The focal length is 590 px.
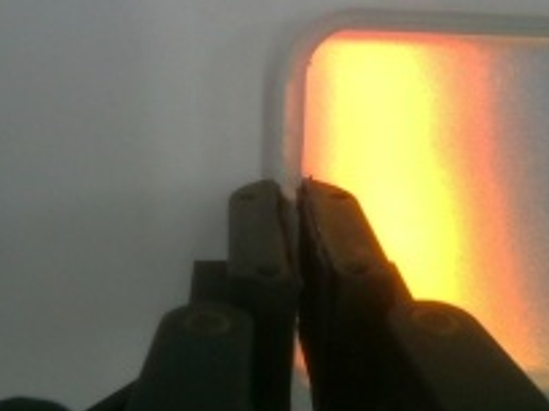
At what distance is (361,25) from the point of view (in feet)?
0.303

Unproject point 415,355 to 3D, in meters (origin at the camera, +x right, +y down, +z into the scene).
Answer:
(0.015, 0.016, 0.064)

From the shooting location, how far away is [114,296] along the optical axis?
9.5cm

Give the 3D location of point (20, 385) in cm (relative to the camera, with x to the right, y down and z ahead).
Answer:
(-4.2, 3.0, 9.5)

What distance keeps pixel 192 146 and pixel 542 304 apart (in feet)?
0.220

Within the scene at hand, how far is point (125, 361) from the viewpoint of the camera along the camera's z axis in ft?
0.318

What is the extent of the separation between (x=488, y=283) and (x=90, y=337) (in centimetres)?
6.9

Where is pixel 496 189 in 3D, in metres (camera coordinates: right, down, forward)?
(0.037, -0.003, 0.100)

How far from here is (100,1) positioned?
10.0cm

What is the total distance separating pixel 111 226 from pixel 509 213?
0.218 feet

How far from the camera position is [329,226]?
85 millimetres

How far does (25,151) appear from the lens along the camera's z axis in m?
0.088

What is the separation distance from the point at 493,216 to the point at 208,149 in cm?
5.0

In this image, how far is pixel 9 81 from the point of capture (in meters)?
0.086

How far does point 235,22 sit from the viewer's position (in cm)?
8.9

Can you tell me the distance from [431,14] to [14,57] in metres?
0.065

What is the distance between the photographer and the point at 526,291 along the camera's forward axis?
105 millimetres

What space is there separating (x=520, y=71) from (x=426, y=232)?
30 mm
